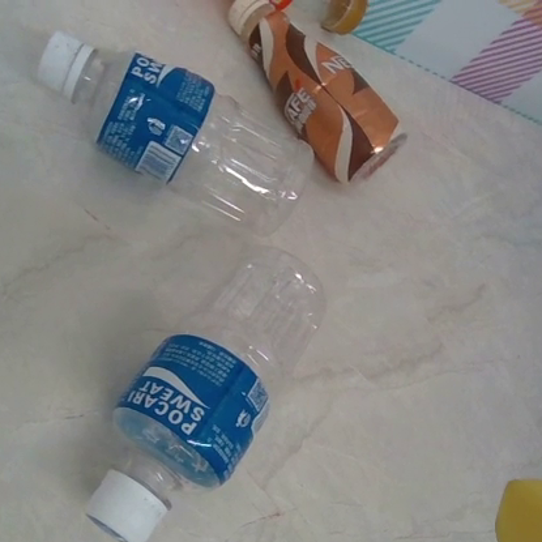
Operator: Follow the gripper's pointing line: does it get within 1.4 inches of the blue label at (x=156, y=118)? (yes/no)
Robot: no
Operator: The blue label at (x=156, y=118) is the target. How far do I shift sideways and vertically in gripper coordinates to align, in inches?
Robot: 1.7 inches left / 1.9 inches up
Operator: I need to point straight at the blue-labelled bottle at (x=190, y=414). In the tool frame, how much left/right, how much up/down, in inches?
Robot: 0.8 inches left / 2.4 inches down
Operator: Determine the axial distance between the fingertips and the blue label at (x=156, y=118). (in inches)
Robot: 8.7 inches
